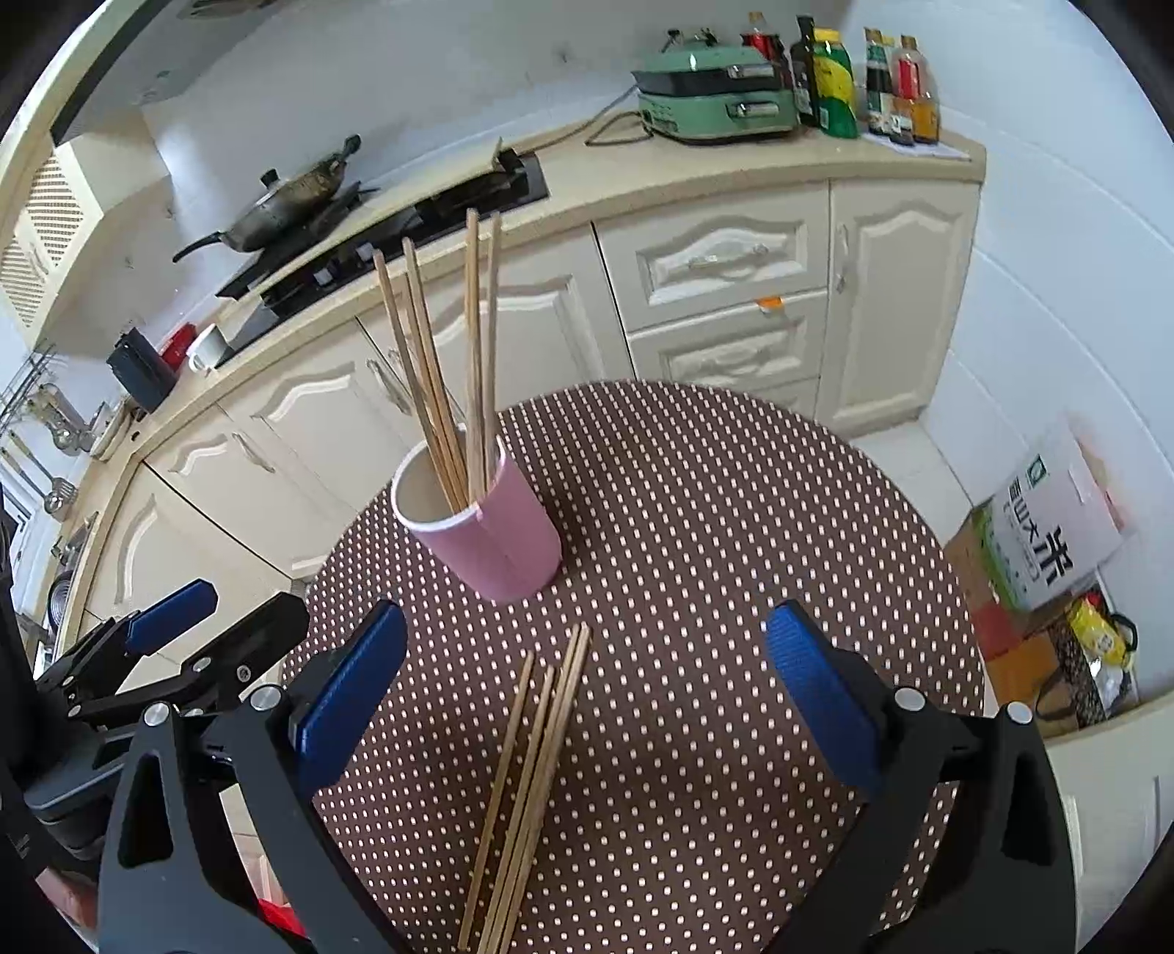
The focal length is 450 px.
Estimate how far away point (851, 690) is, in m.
0.07
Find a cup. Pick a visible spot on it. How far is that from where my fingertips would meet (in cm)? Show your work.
Where the fingertips would meet: pixel (589, 603), depth ≈ 12.9 cm
Cup: pixel (494, 536), depth ≈ 26.1 cm
Ahead = object depth − fingertip depth = 26.1 − 12.9 = 13.2 cm
Right of the fingertips ≈ -5.5 cm
Down from the fingertips ≈ -0.2 cm
Distance = √(ahead² + right² + down²) = √(13.2² + (-5.5)² + (-0.2)²) = 14.3 cm
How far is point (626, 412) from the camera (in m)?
0.40
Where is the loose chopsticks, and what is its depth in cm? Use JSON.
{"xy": [542, 781], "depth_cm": 23.3}
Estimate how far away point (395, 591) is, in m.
0.35
